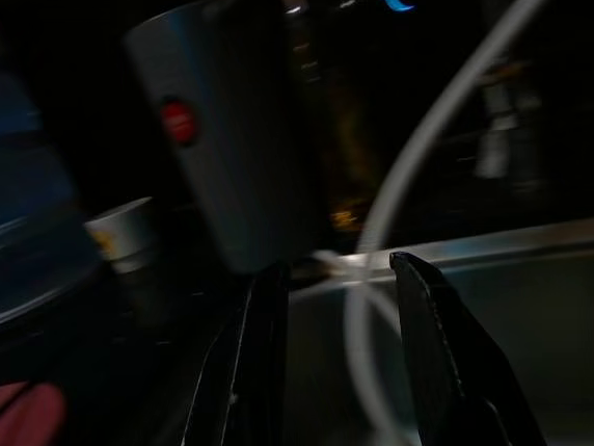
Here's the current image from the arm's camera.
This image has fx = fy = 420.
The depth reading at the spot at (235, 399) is 6.4 cm.
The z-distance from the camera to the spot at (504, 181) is 37.6 cm.
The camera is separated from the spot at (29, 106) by 57.2 cm.
